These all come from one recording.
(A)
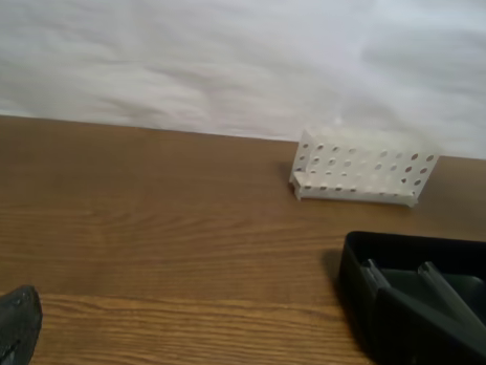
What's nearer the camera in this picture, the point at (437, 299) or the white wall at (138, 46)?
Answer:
point at (437, 299)
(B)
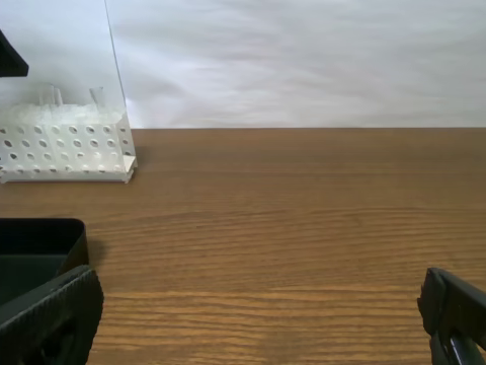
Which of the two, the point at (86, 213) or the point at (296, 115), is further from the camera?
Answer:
point at (296, 115)
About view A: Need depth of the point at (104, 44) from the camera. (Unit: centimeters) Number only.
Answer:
52.8
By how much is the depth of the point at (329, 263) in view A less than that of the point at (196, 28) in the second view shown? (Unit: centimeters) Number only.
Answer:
16.3
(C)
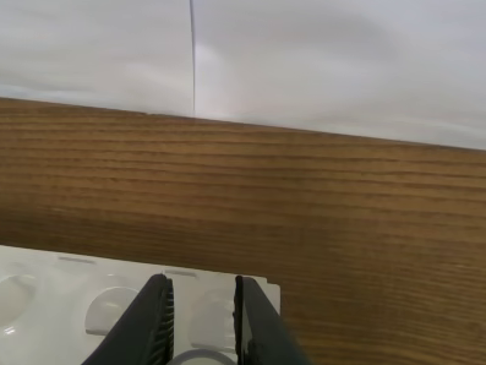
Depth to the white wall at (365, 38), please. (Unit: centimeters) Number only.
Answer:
22.0
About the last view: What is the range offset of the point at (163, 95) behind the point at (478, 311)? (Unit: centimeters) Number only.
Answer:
4.3
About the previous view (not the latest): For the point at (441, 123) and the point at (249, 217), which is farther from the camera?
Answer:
point at (441, 123)
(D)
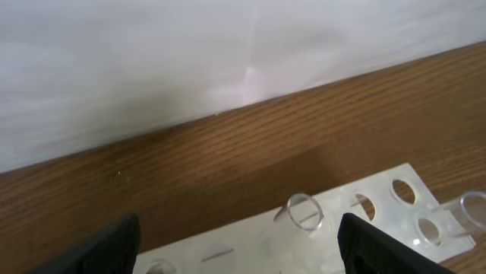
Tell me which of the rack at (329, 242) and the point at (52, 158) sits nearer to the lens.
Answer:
rack at (329, 242)
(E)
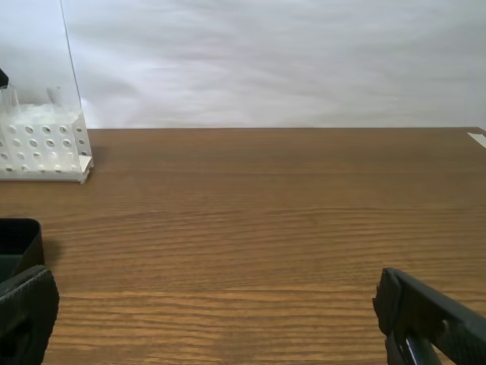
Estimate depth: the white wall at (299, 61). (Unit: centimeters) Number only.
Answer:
59.0
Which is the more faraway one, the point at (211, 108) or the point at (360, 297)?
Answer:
point at (211, 108)
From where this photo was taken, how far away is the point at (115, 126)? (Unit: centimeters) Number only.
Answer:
60.4
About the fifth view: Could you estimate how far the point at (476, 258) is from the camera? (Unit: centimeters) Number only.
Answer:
37.6
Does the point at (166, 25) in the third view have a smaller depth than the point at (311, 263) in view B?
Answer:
yes
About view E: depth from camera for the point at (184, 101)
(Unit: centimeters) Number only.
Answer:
59.9
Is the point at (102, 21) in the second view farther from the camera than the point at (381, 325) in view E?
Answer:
yes
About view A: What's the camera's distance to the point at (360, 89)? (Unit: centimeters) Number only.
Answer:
62.8
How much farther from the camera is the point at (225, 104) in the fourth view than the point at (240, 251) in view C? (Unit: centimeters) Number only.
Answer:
5.5
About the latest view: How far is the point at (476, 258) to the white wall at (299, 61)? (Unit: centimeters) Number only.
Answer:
39.6
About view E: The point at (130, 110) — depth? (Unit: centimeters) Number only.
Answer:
59.2
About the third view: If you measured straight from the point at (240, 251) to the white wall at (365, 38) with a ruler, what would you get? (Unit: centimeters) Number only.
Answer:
13.3
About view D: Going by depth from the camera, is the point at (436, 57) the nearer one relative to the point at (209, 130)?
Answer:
no
